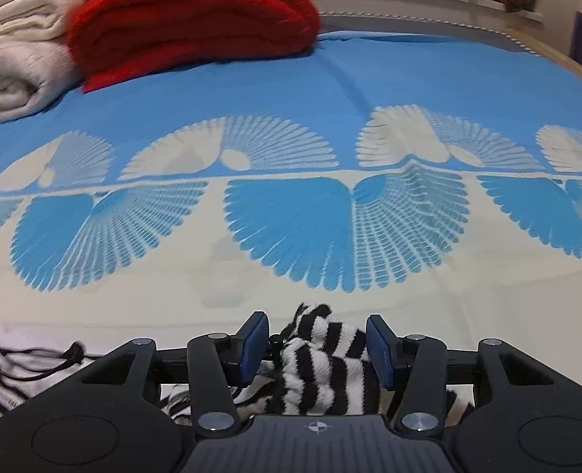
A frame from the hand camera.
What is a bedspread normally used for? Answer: It is used to cover a bed.
How much distance separates the camera from the point at <249, 115>, in cm? Just the number. Answer: 50.1
The point at <55, 376> or the point at <545, 175>, farther from camera? Answer: point at <545, 175>
What's the distance between the bedspread at pixel <275, 68> and the point at <249, 115>, in cm? Just the number. Answer: 22.1
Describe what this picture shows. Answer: A black robotic gripper is over a black-and-white striped cloth on a blue and cream patterned bedspread, with folded red and pale fabrics at the far side.
At what distance from the camera does the bedspread at pixel <275, 68> appear, in cm? Just the number. Answer: 65.1
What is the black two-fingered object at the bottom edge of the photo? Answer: It is a gripper.
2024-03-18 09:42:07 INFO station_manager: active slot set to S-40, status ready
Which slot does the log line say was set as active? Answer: The active slot was set to S-40.
